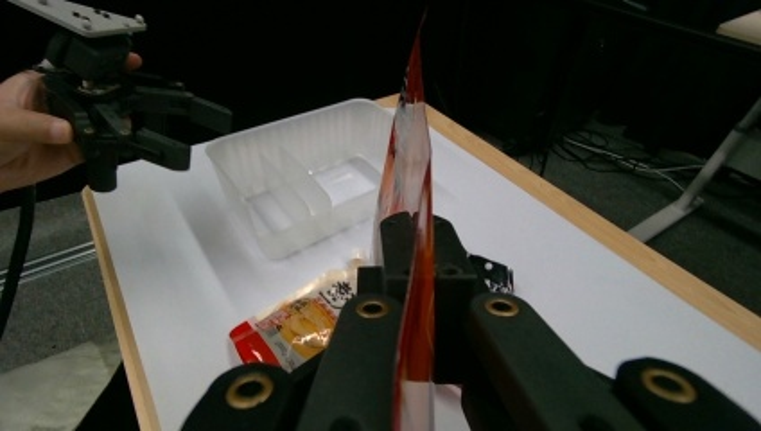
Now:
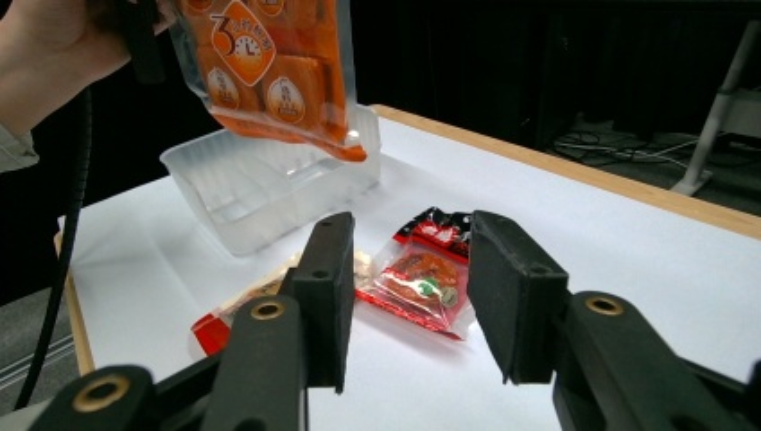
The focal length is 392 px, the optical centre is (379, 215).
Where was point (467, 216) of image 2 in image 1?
[489, 262]
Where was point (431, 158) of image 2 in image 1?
[460, 180]
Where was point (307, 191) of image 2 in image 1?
[345, 208]
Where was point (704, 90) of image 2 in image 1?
[721, 116]
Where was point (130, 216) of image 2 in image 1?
[161, 188]
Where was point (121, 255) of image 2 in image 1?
[155, 235]
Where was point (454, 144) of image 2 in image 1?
[483, 168]
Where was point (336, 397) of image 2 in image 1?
hidden
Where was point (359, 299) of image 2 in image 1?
hidden
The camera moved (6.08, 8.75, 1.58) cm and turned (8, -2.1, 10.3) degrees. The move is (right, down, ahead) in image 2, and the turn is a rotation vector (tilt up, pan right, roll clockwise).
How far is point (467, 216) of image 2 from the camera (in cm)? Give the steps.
In image 1: (489, 262)
Lens distortion: small
Corrected for the turn = (489, 262) rotated by (-8, 2.1, -10.3) degrees = (519, 297)
Shift in y = 297 − 216 = 81 px
Pixels from centre = 297 − 215 = 82 px
Depth = (focal length × move down − pixels from centre × move ahead) / shift = (392 × 8.75 − 82 × 1.58) / 81 = (3430 − 129.56) / 81 = 3300.44 / 81 = 40.7 cm
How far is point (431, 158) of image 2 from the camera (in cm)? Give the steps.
In image 1: (460, 180)
Lens distortion: small
Corrected for the turn = (460, 180) rotated by (-8, 2.1, -10.3) degrees = (472, 219)
Shift in y = 219 − 158 = 61 px
Pixels from centre = 219 − 215 = 4 px
Depth = (focal length × move down − pixels from centre × move ahead) / shift = (392 × 8.75 − 4 × 1.58) / 61 = (3430 − 6.32) / 61 = 3423.68 / 61 = 56.1 cm
